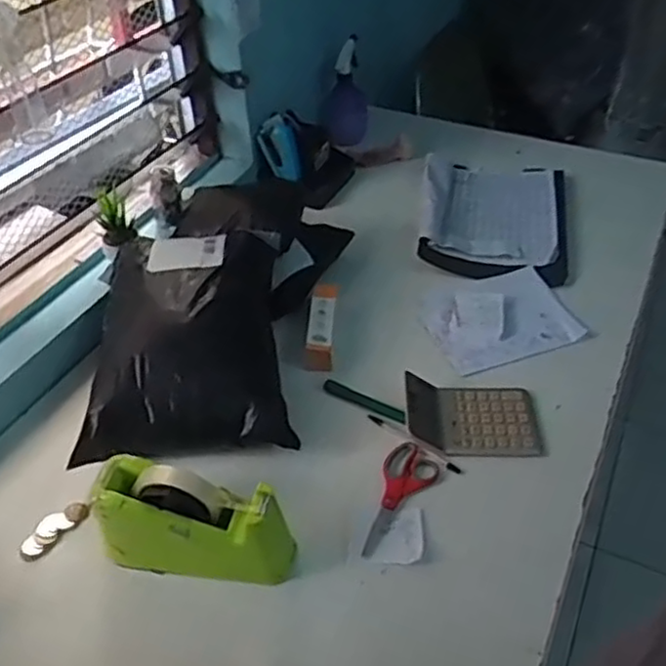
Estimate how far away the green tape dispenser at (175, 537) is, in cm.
71.0
